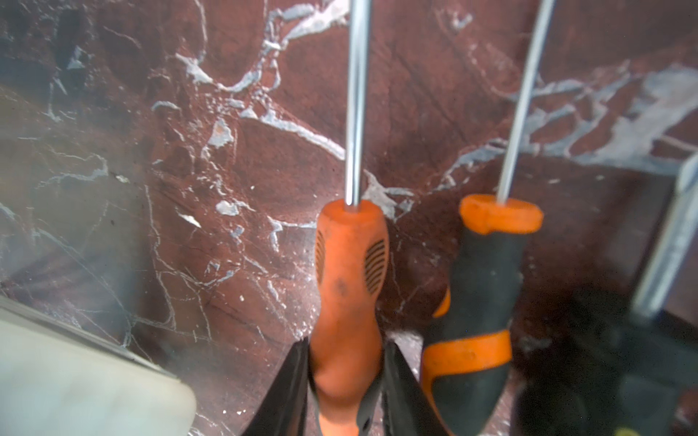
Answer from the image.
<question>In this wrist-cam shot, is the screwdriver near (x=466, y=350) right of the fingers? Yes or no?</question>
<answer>yes</answer>
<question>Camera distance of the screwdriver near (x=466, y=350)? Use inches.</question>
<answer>2.9 inches</answer>
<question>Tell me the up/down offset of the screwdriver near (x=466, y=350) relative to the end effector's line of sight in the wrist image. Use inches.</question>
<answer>0.8 inches up</answer>
